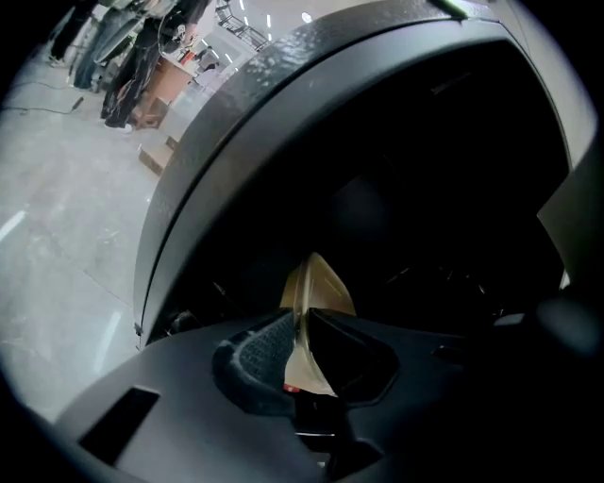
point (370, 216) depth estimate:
34 cm
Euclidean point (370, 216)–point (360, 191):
7 cm
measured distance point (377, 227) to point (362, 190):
10 cm
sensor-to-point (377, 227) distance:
34 cm
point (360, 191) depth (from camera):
33 cm
